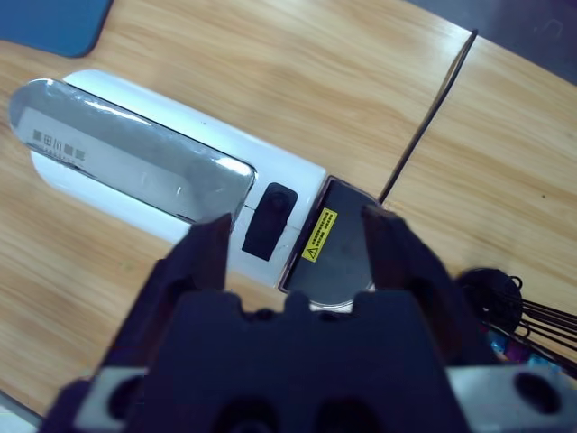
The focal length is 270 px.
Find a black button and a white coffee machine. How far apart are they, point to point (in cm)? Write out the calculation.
Black button: at (269, 219), depth ≈ 16.7 cm
White coffee machine: at (163, 172), depth ≈ 16.9 cm
Offset in the image plane ≈ 7.3 cm
Depth offset = 16.9 − 16.7 = 0.2 cm
Total distance = √(offset in the image plane² + depth offset²) = √(7.3² + 0.2²) = 7.3 cm
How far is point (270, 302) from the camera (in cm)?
38.8
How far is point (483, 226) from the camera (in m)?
0.382
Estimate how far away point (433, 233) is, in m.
0.383
